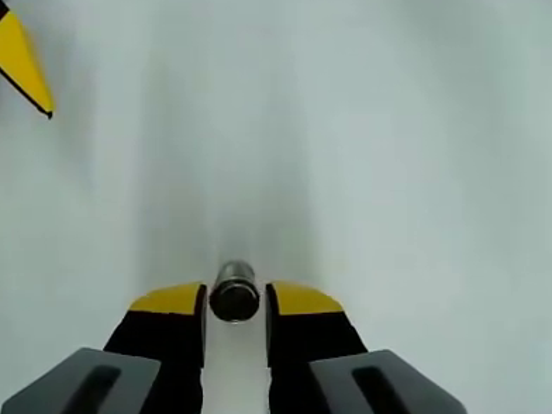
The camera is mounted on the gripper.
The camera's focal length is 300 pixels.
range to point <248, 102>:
5.9 inches.
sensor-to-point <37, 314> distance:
4.8 inches.
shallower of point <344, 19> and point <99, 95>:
Point <99, 95>.
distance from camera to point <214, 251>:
5.5 inches.
